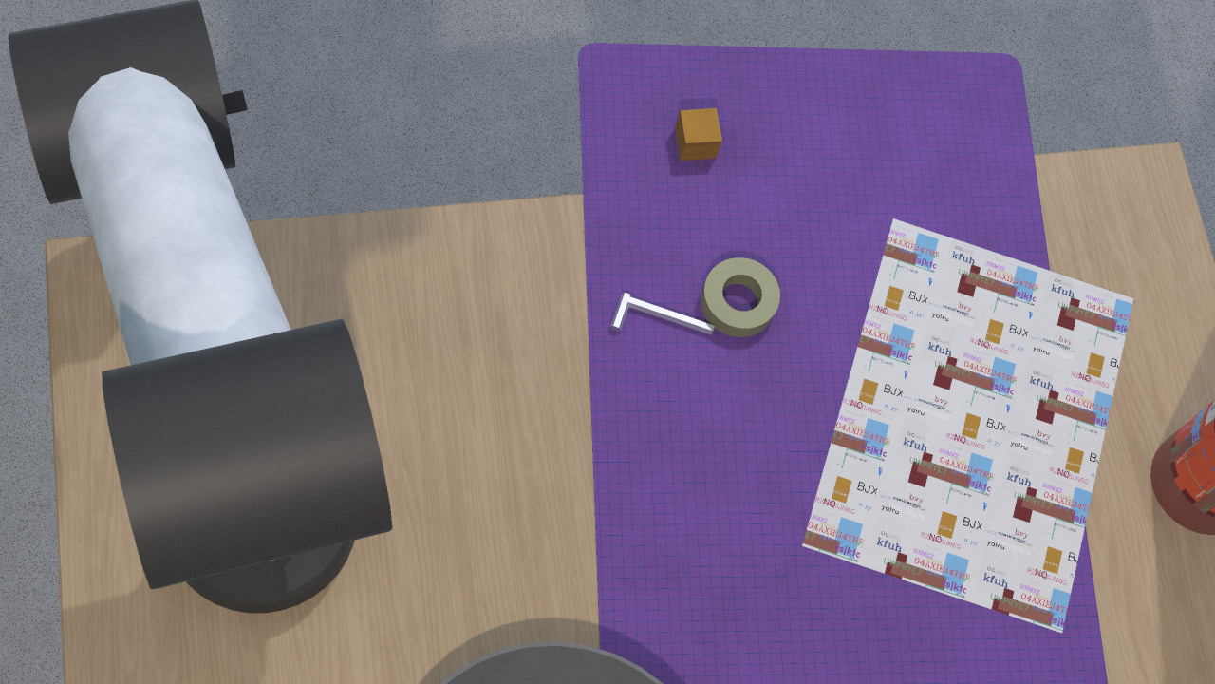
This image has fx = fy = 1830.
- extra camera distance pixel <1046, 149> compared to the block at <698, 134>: 0.81m
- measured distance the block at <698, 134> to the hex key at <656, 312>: 0.15m
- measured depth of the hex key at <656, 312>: 1.46m
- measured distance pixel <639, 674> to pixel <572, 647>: 0.05m
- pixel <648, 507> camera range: 1.40m
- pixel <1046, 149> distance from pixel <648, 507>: 1.11m
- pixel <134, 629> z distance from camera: 1.33m
